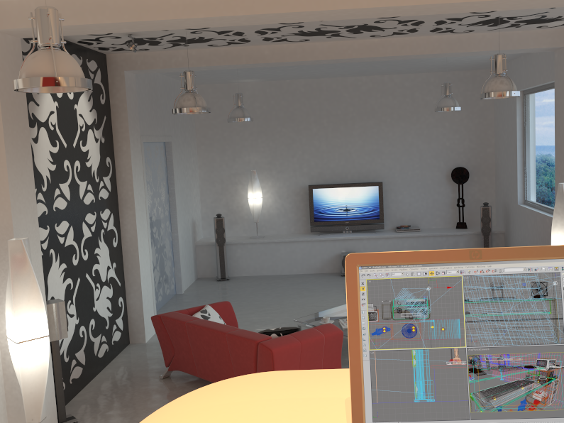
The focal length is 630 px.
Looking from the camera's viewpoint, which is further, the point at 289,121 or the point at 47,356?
the point at 289,121

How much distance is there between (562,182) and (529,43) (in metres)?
1.67

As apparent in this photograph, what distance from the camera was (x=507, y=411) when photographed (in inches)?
42.1

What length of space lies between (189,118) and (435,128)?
4.47 meters

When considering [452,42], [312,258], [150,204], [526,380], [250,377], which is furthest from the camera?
[312,258]

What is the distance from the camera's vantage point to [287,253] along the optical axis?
11319 millimetres

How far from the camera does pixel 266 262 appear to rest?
1138 centimetres

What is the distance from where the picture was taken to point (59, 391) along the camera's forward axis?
5.58 metres

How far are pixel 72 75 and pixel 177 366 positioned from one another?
3.86m

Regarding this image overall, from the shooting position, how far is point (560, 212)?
6791 mm

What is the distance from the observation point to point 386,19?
19.7 feet

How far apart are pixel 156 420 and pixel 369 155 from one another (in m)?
10.2

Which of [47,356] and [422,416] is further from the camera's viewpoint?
[47,356]

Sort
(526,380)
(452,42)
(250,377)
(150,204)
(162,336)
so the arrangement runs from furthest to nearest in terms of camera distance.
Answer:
(150,204) → (452,42) → (162,336) → (250,377) → (526,380)

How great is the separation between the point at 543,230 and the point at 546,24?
321cm

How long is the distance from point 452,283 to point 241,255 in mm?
10389

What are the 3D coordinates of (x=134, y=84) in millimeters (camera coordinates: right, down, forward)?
(-1811, -1557, 7832)

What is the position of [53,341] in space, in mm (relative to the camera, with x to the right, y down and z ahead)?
(-1962, 1120, 5521)

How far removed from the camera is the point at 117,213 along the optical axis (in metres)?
7.63

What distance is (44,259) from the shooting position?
5779mm

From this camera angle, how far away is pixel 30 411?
472cm

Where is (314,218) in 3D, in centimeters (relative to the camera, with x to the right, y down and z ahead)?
(60, 12, 1156)
